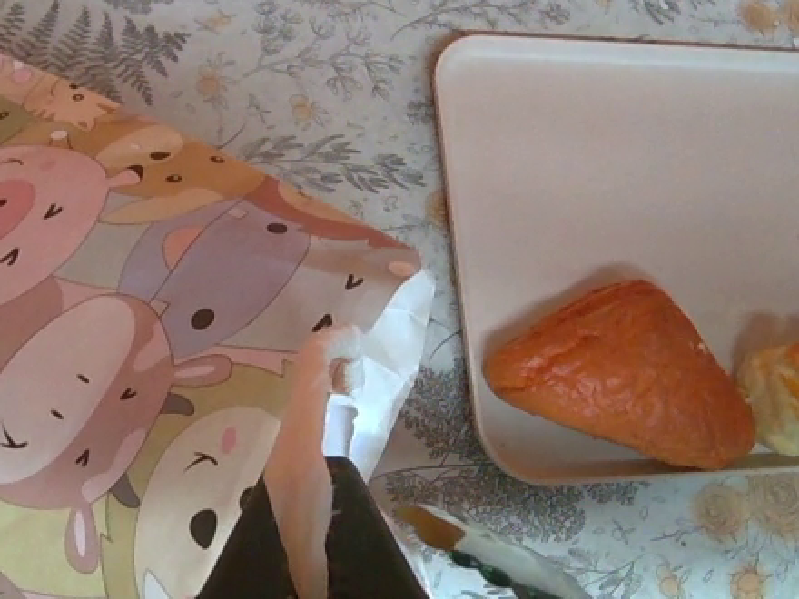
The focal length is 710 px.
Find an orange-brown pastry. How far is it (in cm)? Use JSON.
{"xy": [614, 365], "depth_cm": 35.2}
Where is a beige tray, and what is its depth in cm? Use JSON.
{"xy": [696, 169], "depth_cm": 45.0}
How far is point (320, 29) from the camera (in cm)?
44.4
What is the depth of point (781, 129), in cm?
47.0
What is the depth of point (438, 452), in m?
0.37
